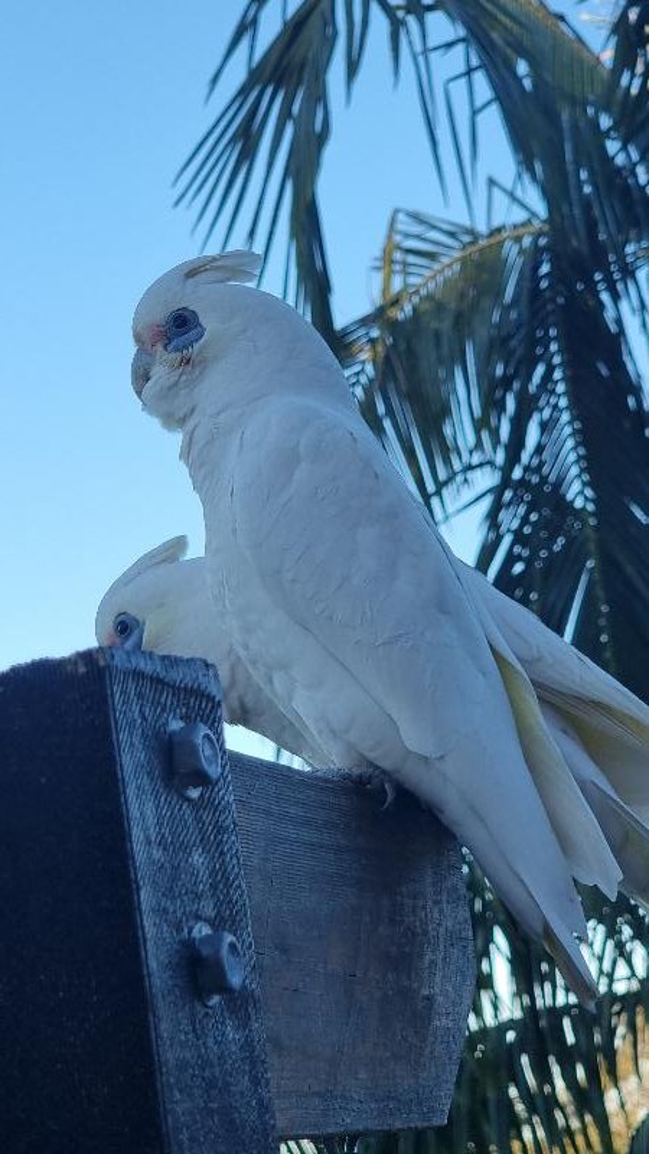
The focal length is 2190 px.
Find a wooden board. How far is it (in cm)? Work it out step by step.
Pixel: (355, 951)
Opposite edges: (320, 775), (390, 1127)
Size in pixels = √((390 - 320)² + (1127 - 775)²) = 359 px
Physical size ≈ 17.6 cm
Depth = focal length × physical size / size in pixels = 2190 × 17.6 / 359 = 107.4 cm
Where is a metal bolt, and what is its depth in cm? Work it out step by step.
Pixel: (217, 962)
Opposite edges: (205, 922), (224, 993)
Size in pixels = √((224 - 205)² + (993 - 922)²) = 73 px
Physical size ≈ 2.8 cm
Depth = focal length × physical size / size in pixels = 2190 × 2.8 / 73 = 84.0 cm
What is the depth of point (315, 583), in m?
1.339
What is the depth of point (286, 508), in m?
1.362
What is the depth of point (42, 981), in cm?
80.1
